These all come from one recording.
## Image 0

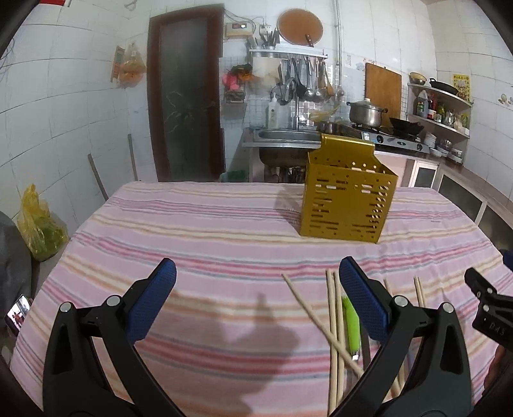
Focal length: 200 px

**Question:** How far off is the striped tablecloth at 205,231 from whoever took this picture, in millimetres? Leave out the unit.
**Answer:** 342

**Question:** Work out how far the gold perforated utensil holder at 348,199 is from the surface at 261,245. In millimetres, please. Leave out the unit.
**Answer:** 159

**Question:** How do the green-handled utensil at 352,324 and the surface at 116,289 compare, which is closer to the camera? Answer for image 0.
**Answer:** green-handled utensil at 352,324

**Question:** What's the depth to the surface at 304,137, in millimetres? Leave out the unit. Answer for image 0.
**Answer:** 1193

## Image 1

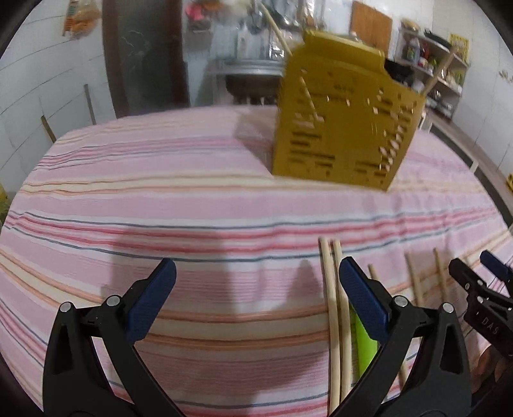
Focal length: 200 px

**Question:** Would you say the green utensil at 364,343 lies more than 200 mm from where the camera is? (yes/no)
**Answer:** No

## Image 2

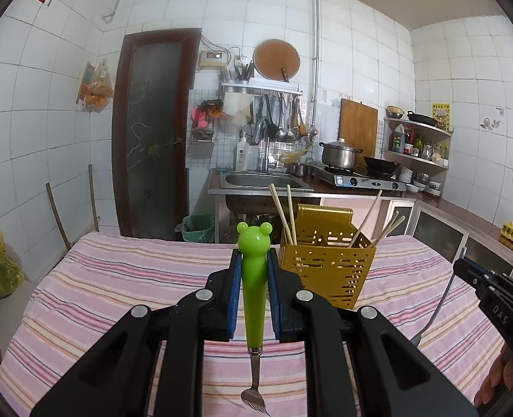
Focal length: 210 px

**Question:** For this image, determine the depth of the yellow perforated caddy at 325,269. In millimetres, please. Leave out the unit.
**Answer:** 308

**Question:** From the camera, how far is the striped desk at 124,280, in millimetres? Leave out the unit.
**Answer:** 331

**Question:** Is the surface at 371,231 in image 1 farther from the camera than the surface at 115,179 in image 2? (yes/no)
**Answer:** No

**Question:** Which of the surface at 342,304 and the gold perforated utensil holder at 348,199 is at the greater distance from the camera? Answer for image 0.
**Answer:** gold perforated utensil holder at 348,199

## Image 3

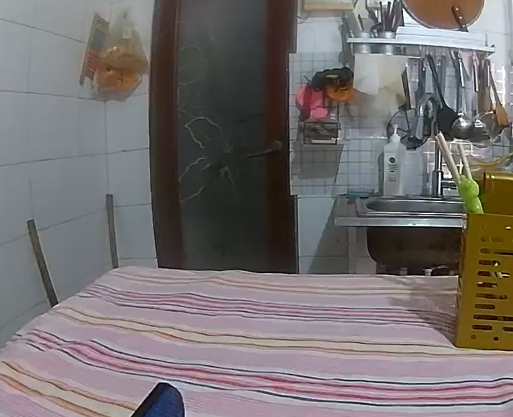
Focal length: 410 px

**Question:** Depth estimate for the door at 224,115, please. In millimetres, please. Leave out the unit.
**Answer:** 1754

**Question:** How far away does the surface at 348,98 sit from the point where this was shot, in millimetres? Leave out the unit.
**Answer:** 1538

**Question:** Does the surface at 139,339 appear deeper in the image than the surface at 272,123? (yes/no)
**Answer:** No

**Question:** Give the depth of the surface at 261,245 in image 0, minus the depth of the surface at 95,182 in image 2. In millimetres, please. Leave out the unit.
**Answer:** -1078

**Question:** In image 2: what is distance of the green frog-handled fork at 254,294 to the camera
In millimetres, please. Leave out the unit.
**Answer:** 115

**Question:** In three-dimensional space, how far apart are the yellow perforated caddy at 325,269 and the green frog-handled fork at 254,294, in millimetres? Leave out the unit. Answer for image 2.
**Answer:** 227

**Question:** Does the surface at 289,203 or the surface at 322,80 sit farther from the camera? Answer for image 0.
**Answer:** surface at 322,80

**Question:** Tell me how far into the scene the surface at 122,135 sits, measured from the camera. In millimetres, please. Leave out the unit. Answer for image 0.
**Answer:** 1363

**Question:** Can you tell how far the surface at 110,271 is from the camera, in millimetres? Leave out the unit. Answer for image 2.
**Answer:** 341

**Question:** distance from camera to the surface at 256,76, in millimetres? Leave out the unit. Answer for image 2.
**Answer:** 1357

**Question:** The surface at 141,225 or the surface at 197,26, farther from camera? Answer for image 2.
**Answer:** surface at 141,225

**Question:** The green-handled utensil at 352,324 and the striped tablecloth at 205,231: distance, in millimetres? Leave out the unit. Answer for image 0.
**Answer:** 274

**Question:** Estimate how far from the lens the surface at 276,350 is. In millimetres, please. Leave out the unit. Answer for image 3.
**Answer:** 355

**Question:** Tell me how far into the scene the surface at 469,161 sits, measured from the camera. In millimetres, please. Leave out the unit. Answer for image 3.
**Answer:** 1483

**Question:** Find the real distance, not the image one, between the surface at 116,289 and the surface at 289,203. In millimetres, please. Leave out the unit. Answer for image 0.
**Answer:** 372

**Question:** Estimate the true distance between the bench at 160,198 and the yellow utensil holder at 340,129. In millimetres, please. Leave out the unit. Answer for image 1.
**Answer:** 188

